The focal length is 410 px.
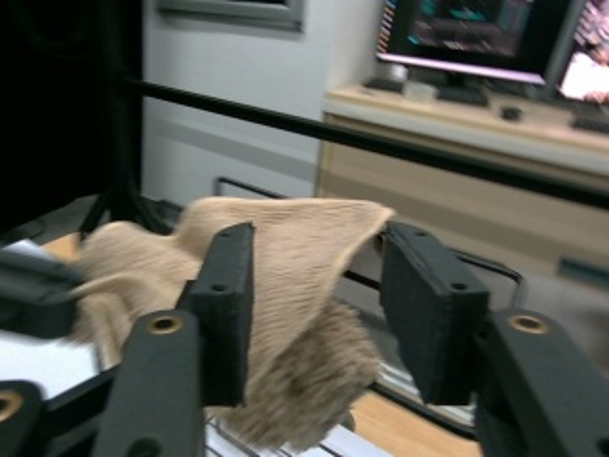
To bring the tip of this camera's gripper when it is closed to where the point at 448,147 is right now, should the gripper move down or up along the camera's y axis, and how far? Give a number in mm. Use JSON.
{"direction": "up", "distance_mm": 245}

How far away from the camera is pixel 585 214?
115.4 cm

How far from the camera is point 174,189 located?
1895 mm

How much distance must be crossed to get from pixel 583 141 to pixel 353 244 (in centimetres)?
119.0

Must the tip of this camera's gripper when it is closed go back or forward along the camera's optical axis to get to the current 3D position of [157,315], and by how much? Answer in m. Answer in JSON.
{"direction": "back", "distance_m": 0.042}

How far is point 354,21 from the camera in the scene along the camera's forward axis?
4.519 ft

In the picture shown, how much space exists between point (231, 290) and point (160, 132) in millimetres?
1894

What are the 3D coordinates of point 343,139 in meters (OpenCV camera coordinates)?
(0.097, -0.226, 1.060)

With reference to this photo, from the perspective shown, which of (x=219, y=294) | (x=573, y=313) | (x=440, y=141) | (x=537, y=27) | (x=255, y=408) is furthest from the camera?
(x=573, y=313)

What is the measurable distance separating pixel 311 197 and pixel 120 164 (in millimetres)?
720

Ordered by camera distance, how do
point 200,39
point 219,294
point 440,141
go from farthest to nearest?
point 200,39 > point 440,141 > point 219,294

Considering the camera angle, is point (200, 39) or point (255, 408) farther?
point (200, 39)

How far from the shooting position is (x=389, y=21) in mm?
1569

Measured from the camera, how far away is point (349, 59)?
143.5cm

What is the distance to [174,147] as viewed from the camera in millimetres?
1797

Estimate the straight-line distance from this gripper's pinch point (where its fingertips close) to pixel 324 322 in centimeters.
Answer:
4.9

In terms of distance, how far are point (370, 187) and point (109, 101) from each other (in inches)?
37.53

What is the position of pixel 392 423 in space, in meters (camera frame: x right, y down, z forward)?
(0.093, 0.207, 0.442)

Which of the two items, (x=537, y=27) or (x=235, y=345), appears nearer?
(x=235, y=345)

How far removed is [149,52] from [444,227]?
1.324 m

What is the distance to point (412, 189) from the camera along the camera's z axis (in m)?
1.378

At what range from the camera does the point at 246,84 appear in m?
1.477

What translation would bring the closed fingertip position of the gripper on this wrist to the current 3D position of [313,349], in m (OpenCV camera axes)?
(0.000, 0.035, 0.036)

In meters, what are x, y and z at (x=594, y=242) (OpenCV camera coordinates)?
(0.792, 0.039, 1.167)

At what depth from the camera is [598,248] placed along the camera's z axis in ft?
3.829

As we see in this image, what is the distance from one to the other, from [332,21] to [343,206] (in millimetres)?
1241
